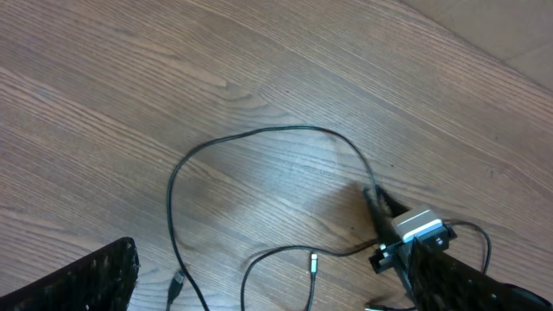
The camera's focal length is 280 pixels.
[INFO] point (x=483, y=199) to point (x=439, y=254) depth separation: 0.391 m
[INFO] range to point (x=503, y=234): 0.476 m
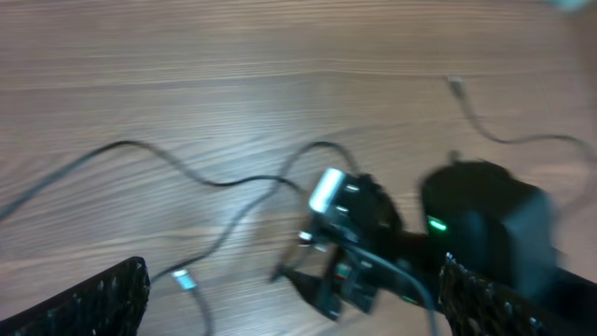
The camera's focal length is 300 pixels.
[INFO] range to point (x=281, y=138): 0.473 m
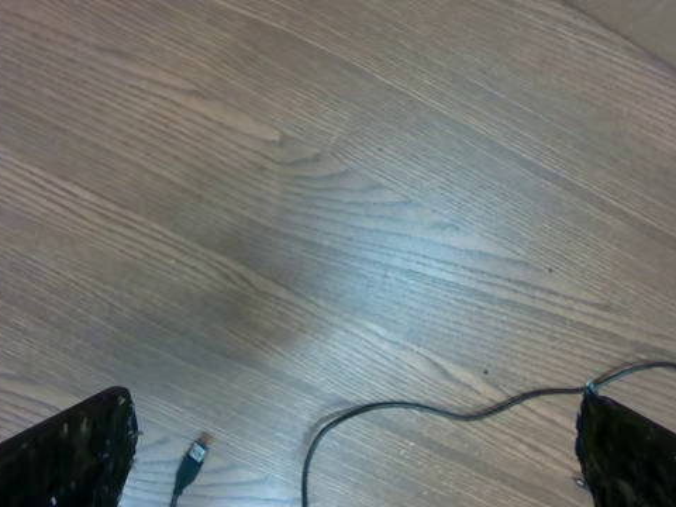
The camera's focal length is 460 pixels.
[INFO] range to point (x=596, y=389): 0.440 m
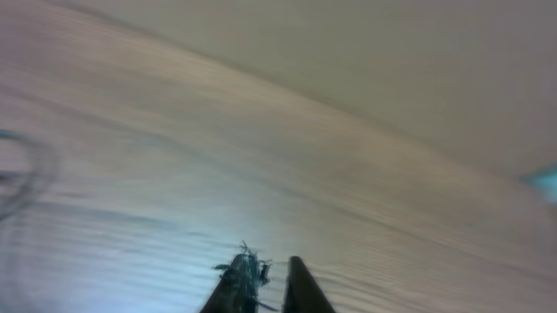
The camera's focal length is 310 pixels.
[INFO] range to point (x=143, y=98): 0.397 m
